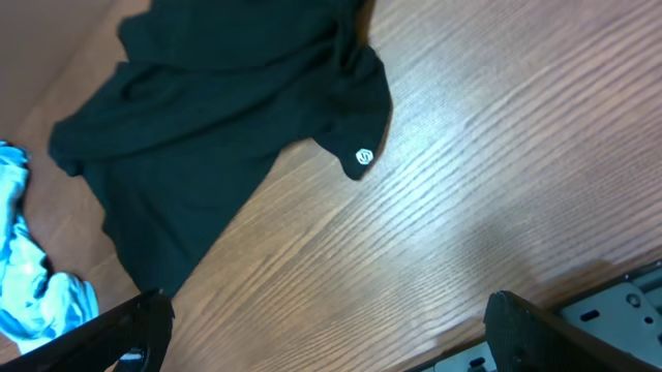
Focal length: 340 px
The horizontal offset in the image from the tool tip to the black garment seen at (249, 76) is 4.3in to the left.
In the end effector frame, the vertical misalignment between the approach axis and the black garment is 0.6in up.
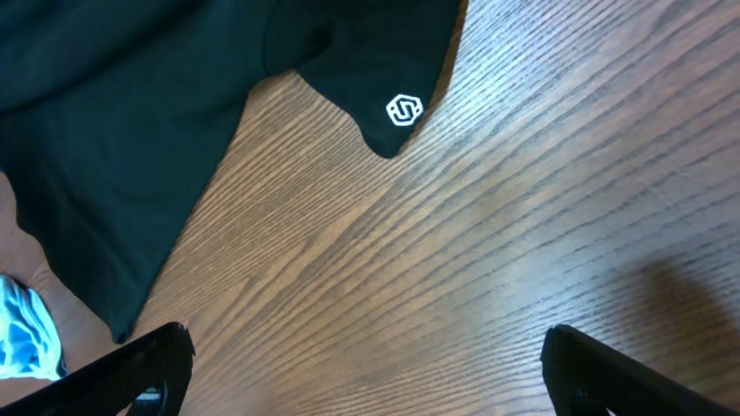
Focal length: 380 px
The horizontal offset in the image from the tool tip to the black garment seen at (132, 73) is 7.4in to the left.
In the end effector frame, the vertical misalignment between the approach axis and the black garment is 1.8in up.
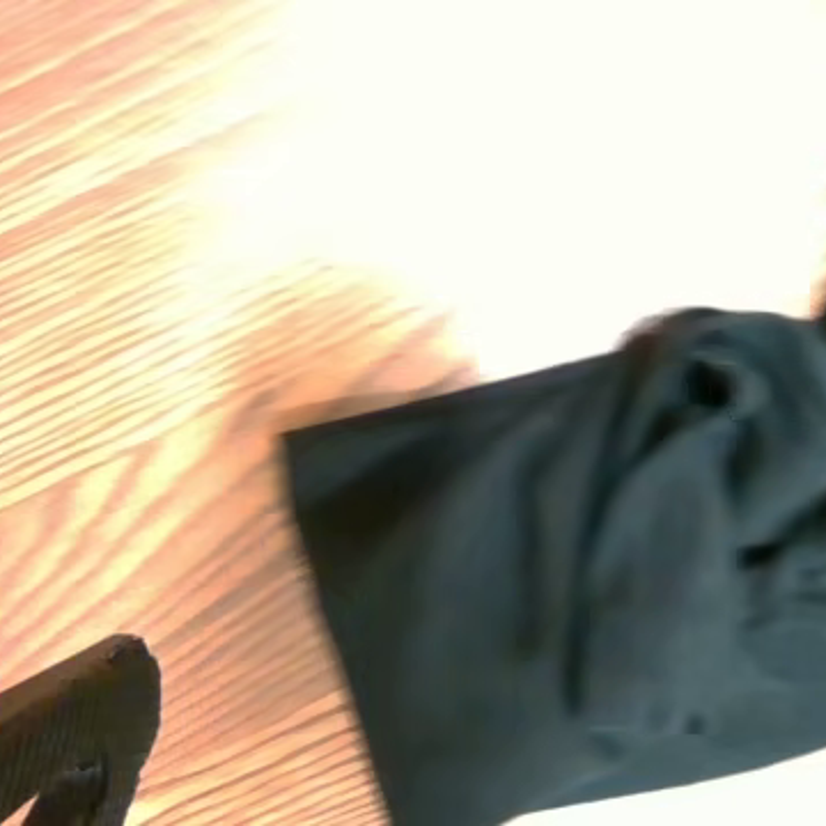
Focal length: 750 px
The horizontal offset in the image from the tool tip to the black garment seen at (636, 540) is 1.5in to the right.
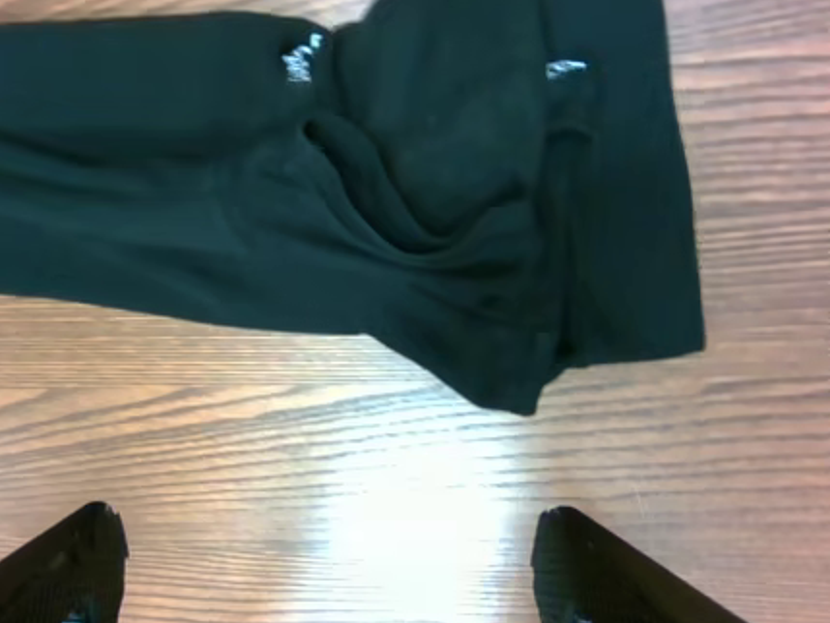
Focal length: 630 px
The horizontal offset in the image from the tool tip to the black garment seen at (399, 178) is 1.4in to the right.
